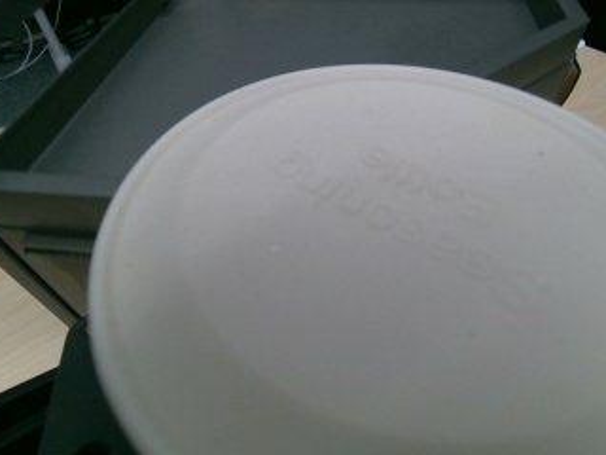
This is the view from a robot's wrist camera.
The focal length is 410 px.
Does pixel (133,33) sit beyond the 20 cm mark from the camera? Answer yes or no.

Yes

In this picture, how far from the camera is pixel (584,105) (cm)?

39.7

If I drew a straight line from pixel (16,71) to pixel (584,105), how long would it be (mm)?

2535

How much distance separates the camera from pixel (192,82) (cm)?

22.4

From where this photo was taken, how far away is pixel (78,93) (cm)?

21.3

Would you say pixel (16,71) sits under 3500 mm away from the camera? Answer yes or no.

Yes

